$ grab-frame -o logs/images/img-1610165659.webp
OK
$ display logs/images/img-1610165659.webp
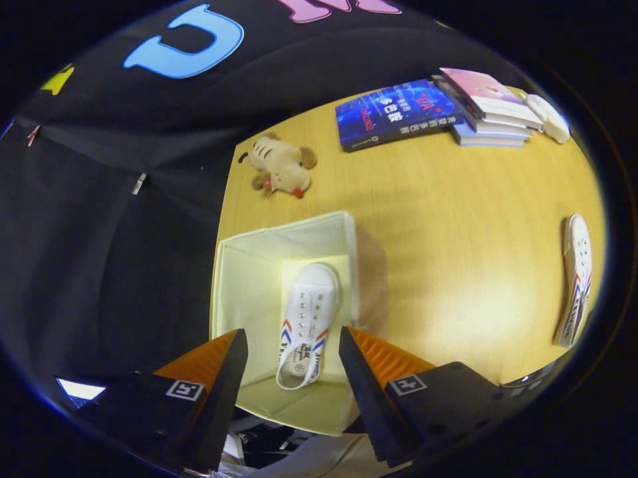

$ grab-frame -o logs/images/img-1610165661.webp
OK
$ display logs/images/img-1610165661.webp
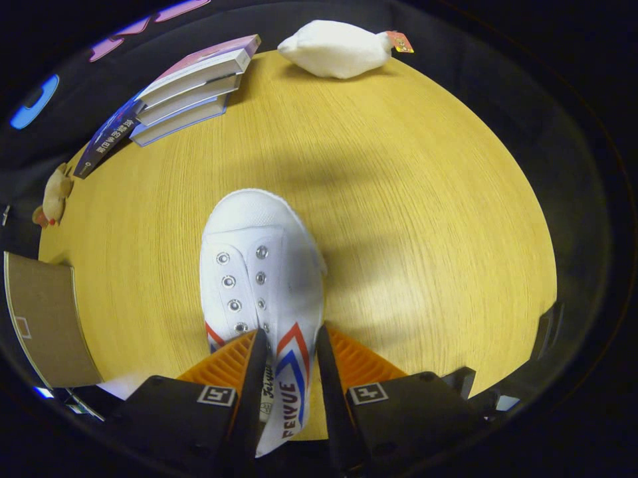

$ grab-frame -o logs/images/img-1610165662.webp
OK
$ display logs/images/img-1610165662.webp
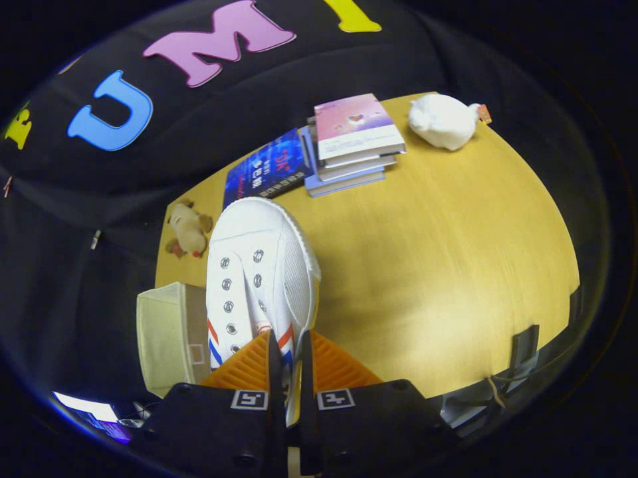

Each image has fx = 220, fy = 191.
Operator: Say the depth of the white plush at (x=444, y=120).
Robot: Roughly 30.6cm from the viewpoint.
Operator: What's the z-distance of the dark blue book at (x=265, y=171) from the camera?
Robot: 48.2cm from the camera.
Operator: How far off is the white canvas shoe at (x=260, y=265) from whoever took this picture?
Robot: Close to 14.2cm.
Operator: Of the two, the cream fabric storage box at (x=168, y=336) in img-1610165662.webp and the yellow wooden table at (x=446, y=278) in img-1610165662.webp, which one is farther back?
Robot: The farther one is the cream fabric storage box.
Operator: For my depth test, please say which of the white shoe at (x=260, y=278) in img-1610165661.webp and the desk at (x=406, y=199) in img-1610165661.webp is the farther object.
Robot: My answer is the desk.
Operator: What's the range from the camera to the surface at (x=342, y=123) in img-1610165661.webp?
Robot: Looks like 21.2cm.
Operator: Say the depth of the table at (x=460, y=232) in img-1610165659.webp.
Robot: It's about 29.5cm away.
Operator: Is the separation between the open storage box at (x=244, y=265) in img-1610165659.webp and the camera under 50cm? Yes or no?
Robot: Yes.
